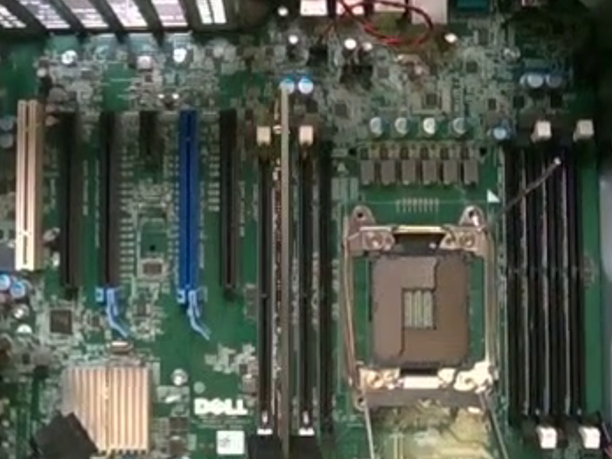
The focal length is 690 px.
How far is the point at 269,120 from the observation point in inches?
14.05

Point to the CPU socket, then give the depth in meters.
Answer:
(419, 305), 0.360 meters

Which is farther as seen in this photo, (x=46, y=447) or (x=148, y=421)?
(x=148, y=421)

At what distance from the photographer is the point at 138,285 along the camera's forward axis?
35.2 centimetres

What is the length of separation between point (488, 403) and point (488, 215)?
0.093 meters

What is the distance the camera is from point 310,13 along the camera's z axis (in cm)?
34.3

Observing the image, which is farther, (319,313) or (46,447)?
(319,313)

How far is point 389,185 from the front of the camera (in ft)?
1.181

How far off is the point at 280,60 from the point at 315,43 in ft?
0.068

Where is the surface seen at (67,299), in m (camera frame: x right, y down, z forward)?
(-0.123, 0.037, 0.350)

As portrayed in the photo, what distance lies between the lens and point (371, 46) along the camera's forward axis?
13.70 inches

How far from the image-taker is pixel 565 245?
1.194ft

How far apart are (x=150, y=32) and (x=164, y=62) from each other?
0.017m

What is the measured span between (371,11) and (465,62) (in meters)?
0.056

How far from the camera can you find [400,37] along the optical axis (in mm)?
360

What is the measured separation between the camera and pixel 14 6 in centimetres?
30.5

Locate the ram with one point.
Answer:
[285, 261]

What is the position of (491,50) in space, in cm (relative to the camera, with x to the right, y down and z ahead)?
(9.5, -9.3, 36.4)
